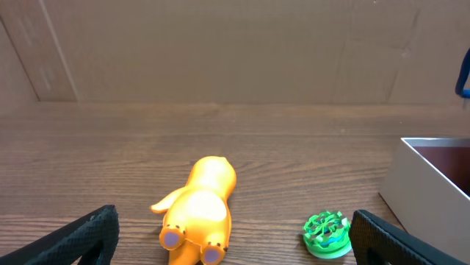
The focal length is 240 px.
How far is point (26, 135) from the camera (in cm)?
47.2
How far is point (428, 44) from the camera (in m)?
0.532
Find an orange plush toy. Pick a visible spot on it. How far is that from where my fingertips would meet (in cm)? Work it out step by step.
Where the fingertips would meet: pixel (233, 217), depth ≈ 9.5 cm
Orange plush toy: pixel (194, 235), depth ≈ 20.9 cm
Ahead = object depth - fingertip depth = 20.9 - 9.5 = 11.4 cm
Right of the fingertips ≈ -3.5 cm
Down from the fingertips ≈ 5.6 cm
Distance = sqrt(ahead^2 + right^2 + down^2) = sqrt(11.4^2 + (-3.5)^2 + 5.6^2) = 13.2 cm
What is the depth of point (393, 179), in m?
0.305
